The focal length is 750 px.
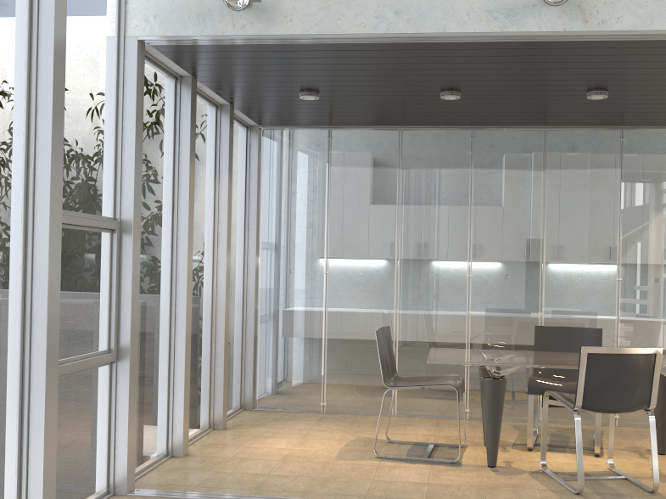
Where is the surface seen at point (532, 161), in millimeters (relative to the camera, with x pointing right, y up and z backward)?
(1828, 805, -6835)

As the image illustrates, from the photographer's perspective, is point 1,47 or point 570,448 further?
point 570,448

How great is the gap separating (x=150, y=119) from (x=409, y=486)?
2.90m

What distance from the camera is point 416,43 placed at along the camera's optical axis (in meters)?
4.44

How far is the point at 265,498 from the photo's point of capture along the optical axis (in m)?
4.39

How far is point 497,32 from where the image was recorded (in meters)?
4.18

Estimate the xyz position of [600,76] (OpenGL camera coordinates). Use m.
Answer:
(1.80, 1.16, -5.01)

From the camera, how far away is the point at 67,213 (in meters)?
3.97

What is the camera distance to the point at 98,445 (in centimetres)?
435

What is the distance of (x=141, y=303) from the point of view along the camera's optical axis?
4902 mm

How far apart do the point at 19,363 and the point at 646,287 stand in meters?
5.25

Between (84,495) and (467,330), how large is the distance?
376 cm

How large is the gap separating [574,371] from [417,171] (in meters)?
2.29

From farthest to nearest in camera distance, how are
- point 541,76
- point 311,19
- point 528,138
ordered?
point 528,138
point 541,76
point 311,19

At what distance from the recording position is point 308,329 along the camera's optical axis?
709cm

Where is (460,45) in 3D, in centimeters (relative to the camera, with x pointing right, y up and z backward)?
(75, 120, -443)

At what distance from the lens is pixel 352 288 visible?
277 inches

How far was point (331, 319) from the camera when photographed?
7051mm

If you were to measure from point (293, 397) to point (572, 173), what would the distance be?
331 centimetres

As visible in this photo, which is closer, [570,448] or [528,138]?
[570,448]

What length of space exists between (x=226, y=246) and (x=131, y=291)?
73.0 inches

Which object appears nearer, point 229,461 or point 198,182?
point 229,461

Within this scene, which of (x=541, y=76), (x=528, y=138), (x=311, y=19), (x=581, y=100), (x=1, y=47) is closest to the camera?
(x=1, y=47)
